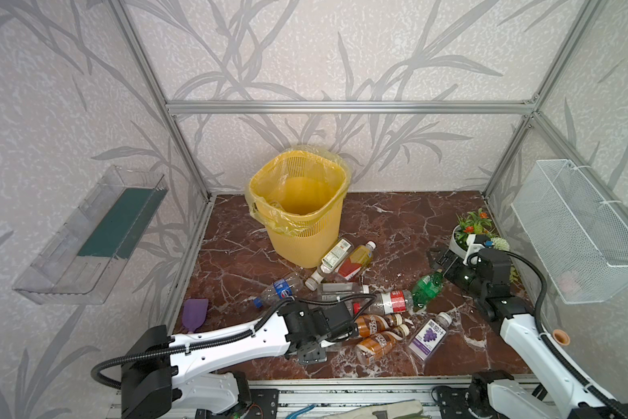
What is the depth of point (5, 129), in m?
0.52
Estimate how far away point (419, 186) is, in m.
1.25
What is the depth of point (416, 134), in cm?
106.6
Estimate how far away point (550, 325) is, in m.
0.93
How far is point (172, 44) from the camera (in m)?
0.83
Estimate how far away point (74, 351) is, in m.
0.65
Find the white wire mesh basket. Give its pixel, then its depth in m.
(591, 249), 0.633 m
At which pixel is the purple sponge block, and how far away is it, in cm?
(193, 310), 91.2 cm
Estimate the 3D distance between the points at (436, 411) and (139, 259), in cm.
91.3
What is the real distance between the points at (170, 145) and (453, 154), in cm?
102.8
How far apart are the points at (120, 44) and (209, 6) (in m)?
0.26
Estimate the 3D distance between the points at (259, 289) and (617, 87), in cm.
110.1
